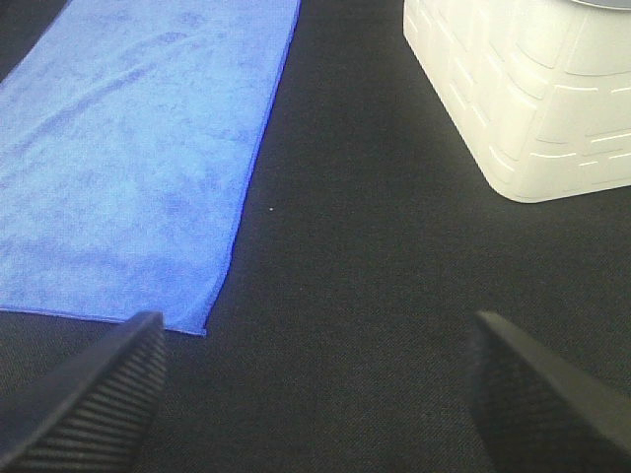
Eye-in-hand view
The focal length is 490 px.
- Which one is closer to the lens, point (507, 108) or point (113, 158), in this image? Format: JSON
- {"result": "point (507, 108)"}
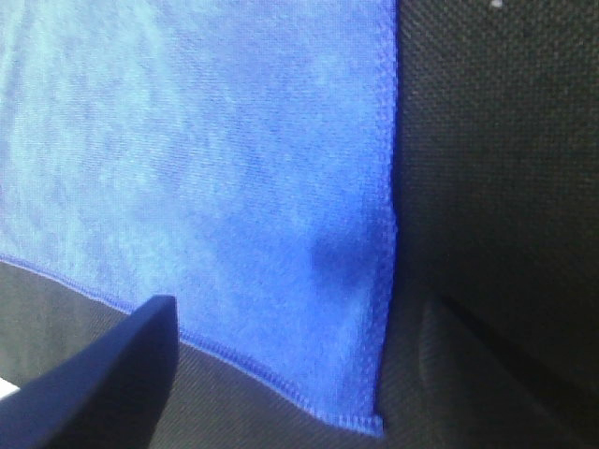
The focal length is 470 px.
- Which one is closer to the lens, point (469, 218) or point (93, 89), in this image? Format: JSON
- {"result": "point (469, 218)"}
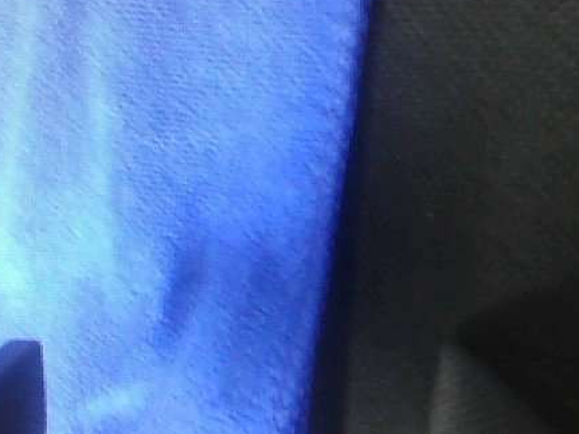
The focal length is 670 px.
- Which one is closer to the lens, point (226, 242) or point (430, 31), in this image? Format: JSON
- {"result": "point (430, 31)"}
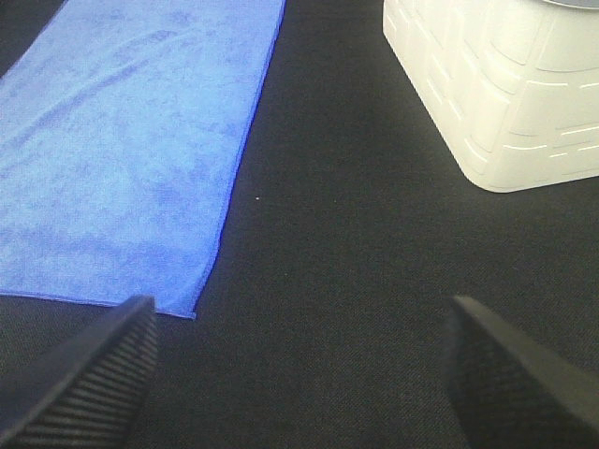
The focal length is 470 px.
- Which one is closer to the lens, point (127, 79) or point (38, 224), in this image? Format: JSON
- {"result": "point (38, 224)"}
